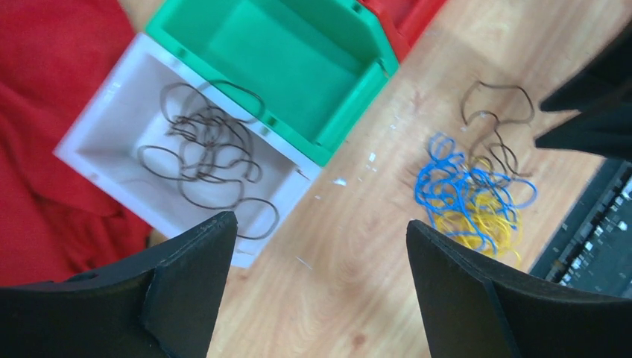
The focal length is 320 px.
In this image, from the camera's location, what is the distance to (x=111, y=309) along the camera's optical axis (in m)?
0.063

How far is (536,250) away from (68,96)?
49.2 centimetres

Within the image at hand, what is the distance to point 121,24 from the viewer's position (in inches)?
12.15

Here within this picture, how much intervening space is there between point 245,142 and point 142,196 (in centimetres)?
10.9

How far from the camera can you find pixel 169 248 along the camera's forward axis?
0.098m

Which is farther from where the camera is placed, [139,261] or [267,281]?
[267,281]

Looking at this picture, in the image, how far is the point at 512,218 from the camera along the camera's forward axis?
1.122 feet

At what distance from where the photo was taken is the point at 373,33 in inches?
10.23

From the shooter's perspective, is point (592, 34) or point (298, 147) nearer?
point (298, 147)

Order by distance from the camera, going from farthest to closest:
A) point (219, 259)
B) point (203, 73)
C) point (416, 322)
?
point (416, 322)
point (203, 73)
point (219, 259)

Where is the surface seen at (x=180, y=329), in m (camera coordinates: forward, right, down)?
(0.095, -0.042, 0.044)

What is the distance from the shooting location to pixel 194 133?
0.326 meters

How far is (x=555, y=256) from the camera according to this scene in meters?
0.353

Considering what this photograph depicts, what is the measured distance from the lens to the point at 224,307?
0.343m

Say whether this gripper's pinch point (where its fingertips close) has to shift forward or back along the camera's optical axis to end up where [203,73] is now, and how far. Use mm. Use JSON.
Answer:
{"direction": "forward", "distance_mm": 102}

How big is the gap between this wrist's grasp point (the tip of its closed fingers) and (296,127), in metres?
0.197

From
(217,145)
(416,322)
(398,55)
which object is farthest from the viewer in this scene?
(416,322)

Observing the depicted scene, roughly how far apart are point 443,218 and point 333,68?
195mm

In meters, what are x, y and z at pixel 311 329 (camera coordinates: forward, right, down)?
(0.346, -0.011, 0.158)

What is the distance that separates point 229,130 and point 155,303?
0.869 ft

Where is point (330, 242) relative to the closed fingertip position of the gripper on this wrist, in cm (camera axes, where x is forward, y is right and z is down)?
(19.2, 1.0, 4.5)

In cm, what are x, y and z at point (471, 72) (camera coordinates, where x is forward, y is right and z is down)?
(33.4, 15.7, -11.5)

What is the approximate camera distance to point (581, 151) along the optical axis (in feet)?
0.813

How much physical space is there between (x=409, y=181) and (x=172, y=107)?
256mm

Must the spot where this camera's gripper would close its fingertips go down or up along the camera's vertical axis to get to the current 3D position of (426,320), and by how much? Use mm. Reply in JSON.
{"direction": "down", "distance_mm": 32}

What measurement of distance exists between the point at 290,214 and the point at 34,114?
244mm

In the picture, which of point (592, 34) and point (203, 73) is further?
point (592, 34)
